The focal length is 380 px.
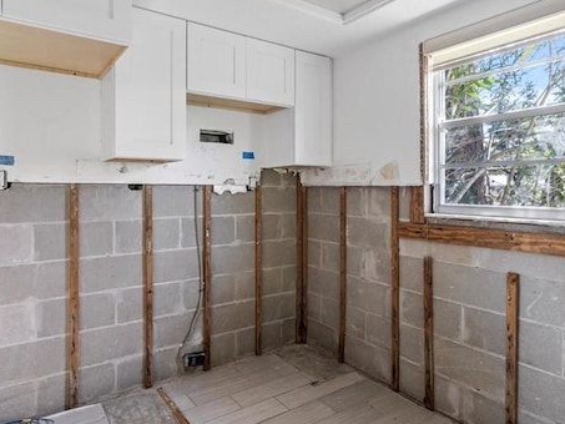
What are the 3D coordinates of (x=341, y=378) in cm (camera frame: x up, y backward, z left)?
(-125, -302, -43)

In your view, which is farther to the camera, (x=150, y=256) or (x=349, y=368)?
(x=349, y=368)

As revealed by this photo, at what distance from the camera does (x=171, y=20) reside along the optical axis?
2.33 metres

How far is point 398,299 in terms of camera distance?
2.86 m

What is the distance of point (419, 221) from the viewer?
8.84 feet

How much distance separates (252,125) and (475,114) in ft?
5.38

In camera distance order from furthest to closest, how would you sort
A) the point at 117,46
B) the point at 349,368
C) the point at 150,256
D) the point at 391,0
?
the point at 349,368, the point at 150,256, the point at 391,0, the point at 117,46

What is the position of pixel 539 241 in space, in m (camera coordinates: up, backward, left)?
(-0.15, -2.14, -1.32)

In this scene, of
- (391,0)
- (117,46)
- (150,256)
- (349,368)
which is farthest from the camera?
(349,368)

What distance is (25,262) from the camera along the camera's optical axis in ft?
7.35

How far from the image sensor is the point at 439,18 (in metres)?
2.45

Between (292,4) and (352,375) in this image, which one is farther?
(352,375)

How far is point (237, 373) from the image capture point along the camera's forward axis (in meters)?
3.02

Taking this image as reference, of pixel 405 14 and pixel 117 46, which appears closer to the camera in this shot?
pixel 117 46

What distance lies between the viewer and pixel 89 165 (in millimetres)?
2386

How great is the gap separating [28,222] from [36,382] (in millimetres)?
1007

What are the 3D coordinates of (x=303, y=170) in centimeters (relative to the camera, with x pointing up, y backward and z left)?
(38, -347, -18)

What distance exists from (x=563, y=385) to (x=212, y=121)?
2669 millimetres

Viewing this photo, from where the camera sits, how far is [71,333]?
2.42 meters

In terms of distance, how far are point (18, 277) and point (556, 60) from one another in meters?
3.29

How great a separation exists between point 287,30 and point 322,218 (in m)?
1.57

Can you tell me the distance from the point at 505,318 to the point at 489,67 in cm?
147

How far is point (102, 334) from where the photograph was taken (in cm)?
255
